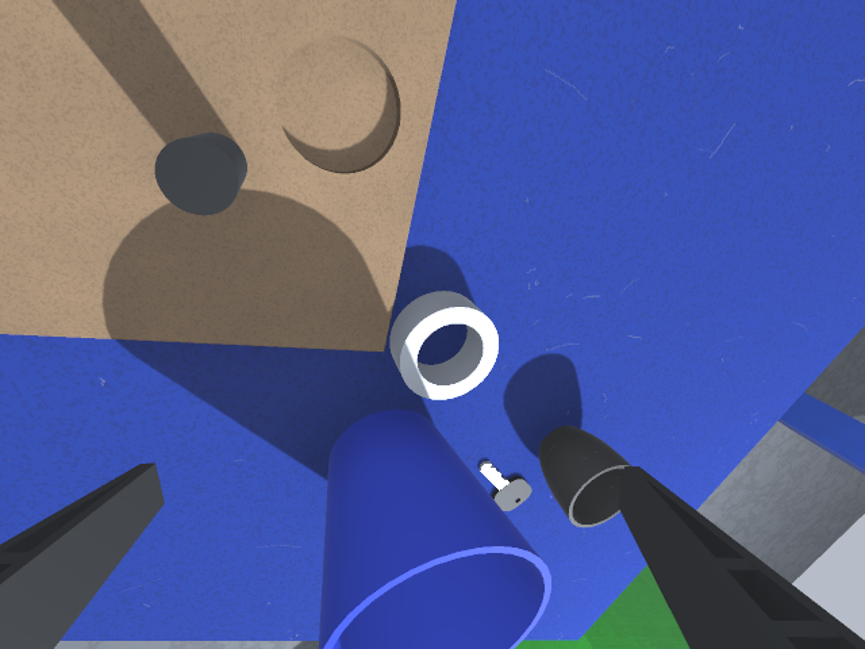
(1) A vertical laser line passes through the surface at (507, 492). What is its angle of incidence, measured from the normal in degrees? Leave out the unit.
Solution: 1
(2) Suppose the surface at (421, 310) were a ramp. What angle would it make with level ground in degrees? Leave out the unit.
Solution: 90
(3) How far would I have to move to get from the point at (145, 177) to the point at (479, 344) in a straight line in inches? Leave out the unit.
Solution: 6
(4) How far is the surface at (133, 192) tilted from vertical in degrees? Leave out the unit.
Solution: 90
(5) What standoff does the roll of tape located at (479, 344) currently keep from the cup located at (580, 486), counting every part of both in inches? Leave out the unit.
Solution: 3
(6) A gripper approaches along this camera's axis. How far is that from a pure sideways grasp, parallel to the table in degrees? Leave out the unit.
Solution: 58
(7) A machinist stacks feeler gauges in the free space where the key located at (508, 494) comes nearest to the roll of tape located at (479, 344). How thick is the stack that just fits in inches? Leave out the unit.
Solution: 3
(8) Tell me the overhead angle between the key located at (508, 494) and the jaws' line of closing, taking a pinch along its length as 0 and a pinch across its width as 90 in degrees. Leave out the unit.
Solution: 56
